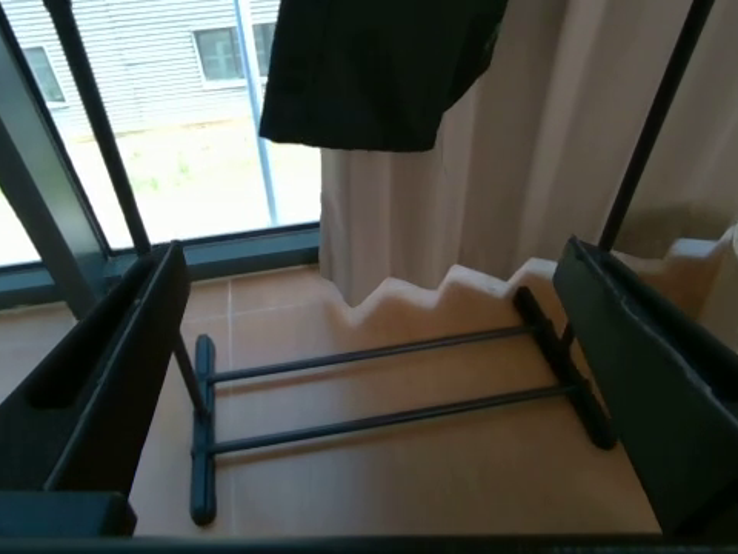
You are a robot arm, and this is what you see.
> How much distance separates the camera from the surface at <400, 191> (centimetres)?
The depth is 108 cm.
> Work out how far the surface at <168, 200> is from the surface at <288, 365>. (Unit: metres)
That's roughly 0.53 m.
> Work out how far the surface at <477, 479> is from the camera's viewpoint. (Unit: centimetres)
It's 93 cm away.
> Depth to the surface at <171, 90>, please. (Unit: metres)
1.07 m.
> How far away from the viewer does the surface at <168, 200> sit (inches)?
I'd estimate 49 in.
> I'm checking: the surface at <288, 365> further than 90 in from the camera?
no
